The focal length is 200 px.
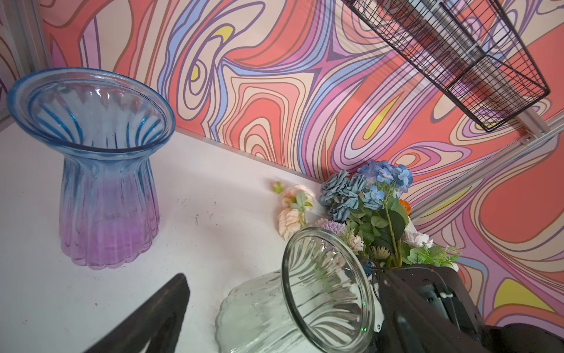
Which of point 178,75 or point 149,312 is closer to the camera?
point 149,312

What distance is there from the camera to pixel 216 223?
0.385m

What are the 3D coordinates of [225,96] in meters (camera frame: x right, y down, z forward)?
(-0.140, -0.174, 0.478)

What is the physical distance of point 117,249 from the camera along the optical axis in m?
0.247

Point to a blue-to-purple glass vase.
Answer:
(100, 171)

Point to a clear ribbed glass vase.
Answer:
(305, 305)

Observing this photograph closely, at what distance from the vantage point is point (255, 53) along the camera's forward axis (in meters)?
0.425

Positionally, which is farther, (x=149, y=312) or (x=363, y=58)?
(x=363, y=58)

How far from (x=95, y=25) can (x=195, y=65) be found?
0.573 feet

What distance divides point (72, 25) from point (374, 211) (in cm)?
73.0

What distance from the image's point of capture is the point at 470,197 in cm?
70.6

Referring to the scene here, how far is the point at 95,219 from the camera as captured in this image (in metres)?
0.203

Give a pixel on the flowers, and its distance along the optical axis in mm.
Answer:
(369, 199), 527 mm

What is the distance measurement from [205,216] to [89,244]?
17.2 cm

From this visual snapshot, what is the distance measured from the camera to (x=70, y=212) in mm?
202

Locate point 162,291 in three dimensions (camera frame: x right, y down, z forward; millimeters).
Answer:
(-49, 45, 81)

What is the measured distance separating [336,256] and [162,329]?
0.530 ft

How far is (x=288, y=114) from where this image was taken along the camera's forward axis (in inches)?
20.62

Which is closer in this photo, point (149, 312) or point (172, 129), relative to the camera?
point (149, 312)

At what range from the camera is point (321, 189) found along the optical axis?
0.553m
